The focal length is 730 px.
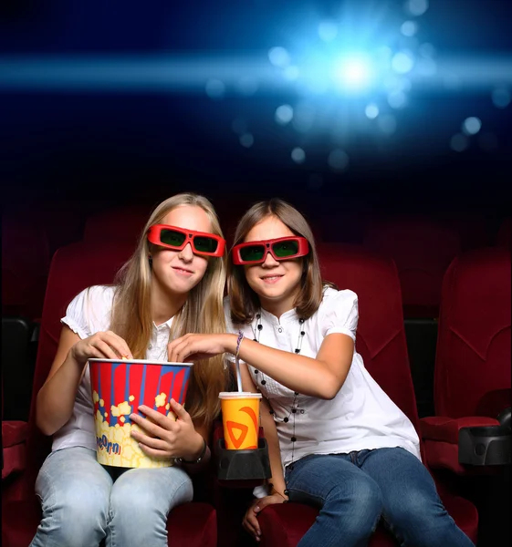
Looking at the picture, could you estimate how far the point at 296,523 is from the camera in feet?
4.12

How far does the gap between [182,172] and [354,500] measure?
7.72 ft

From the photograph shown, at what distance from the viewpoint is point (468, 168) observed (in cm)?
350

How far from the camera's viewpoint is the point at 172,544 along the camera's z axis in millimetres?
1203

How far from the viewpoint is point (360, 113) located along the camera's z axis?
3340mm

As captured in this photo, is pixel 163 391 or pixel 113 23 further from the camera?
pixel 113 23

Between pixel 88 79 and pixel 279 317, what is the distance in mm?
1852

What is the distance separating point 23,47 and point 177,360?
220cm

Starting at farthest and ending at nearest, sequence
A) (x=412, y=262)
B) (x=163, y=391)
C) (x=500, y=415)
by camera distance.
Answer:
(x=412, y=262) > (x=500, y=415) > (x=163, y=391)

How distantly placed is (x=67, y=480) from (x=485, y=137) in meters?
2.79

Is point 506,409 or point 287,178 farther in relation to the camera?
point 287,178

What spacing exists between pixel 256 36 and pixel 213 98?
0.34 meters

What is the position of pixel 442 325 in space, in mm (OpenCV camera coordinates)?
(471, 130, 1839)

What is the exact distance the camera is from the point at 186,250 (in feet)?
4.83

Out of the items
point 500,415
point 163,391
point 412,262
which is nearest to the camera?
point 163,391

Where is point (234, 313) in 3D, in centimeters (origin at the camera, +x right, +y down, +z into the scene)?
(-5, 9, 162)

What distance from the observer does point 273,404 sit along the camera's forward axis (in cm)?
158

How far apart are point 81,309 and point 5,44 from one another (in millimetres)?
1920

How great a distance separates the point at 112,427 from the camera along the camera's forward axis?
1193 mm

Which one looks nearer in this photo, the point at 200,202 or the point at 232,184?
the point at 200,202

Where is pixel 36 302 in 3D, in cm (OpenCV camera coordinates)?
(-85, 11, 282)

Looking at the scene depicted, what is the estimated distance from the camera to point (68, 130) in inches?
126

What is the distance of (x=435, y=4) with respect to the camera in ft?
10.7
